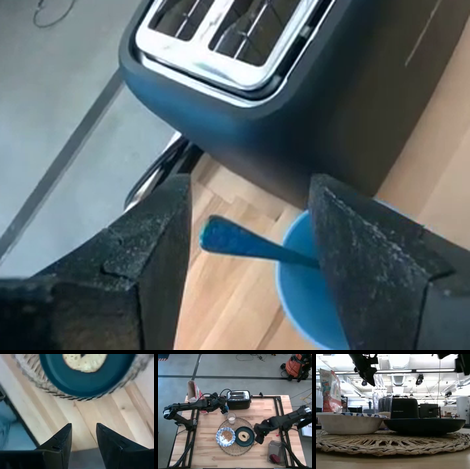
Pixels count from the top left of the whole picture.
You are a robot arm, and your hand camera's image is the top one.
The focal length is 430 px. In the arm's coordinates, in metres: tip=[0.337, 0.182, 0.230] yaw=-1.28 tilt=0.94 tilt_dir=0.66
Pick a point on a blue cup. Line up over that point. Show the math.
Blue cup: pixel (316, 291)
Going straight down, the gripper lands at: (381, 290)
Gap right in the image ≈ -0.026 m
Gap up in the image ≈ -0.007 m
Image right, in the arm's axes = (cos(yaw), sin(yaw)) = (cos(-1.28), sin(-1.28)) = (0.287, -0.958)
Image up, in the arm's axes = (-sin(yaw), cos(yaw)) = (0.958, 0.287)
Move = gap right × image right + gap up × image up = -0.026 × (0.287, -0.958) + (-0.007) × (0.958, 0.287) = (-0.014, 0.023) m
New position = tip + move = (0.337, 0.182) + (-0.014, 0.023) = (0.323, 0.205) m
Distance to move = √((-0.014)² + 0.023²) = 0.027 m
Lined up before the move (within 0.02 m)? 0.027 ≥ 0.02, so no
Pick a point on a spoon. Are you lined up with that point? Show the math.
Spoon: pixel (257, 245)
Going straight down, the gripper lands at: (381, 290)
Gap right in the image ≈ -0.041 m
Gap up in the image ≈ 0.011 m
Image right, in the arm's axes = (cos(yaw), sin(yaw)) = (cos(-1.28), sin(-1.28)) = (0.287, -0.958)
Image up, in the arm's axes = (-sin(yaw), cos(yaw)) = (0.958, 0.287)
Move = gap right × image right + gap up × image up = -0.041 × (0.287, -0.958) + 0.011 × (0.958, 0.287) = (-0.001, 0.042) m
New position = tip + move = (0.337, 0.182) + (-0.001, 0.042) = (0.336, 0.224) m
Distance to move = √((-0.001)² + 0.042²) = 0.042 m
Lined up (within 0.02 m)? 0.042 ≥ 0.02, so no
